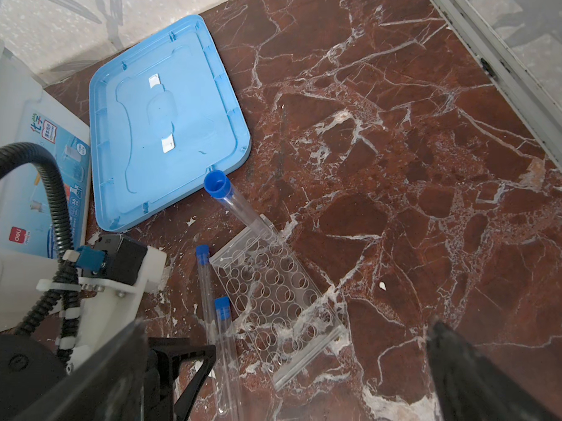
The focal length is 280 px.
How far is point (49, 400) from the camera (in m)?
0.064
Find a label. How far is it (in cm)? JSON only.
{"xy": [24, 225], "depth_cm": 32.1}
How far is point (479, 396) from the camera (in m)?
0.069
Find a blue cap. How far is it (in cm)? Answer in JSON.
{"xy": [217, 181], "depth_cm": 18.6}
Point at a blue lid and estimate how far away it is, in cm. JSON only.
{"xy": [170, 132], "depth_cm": 43.5}
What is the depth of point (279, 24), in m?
0.472
